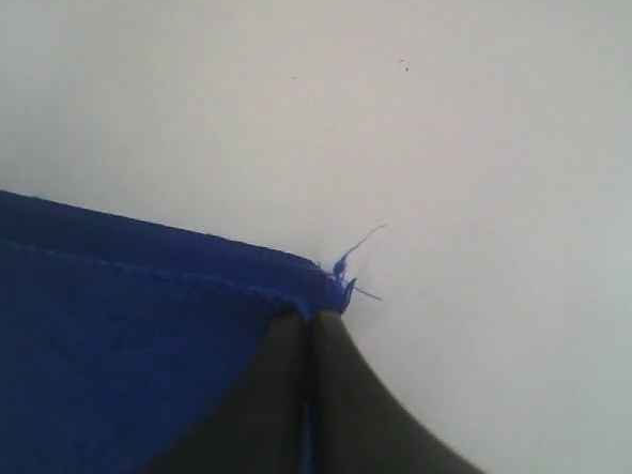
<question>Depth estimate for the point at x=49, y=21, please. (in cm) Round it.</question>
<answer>Approximately 33 cm.</answer>
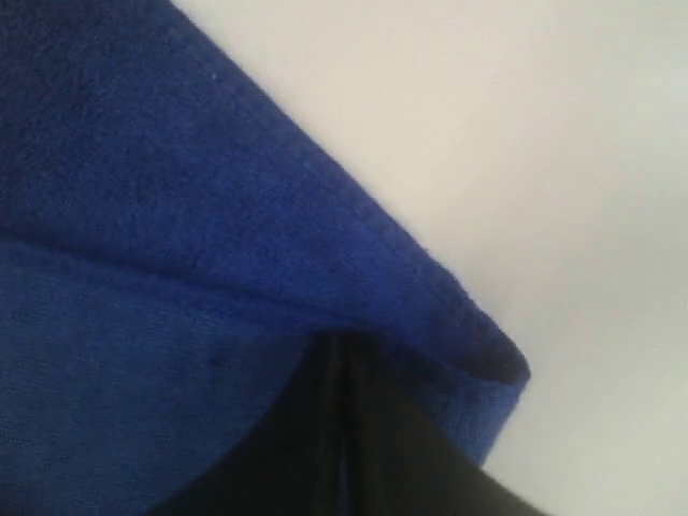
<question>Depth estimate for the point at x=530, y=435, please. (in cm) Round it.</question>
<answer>Approximately 13 cm.</answer>
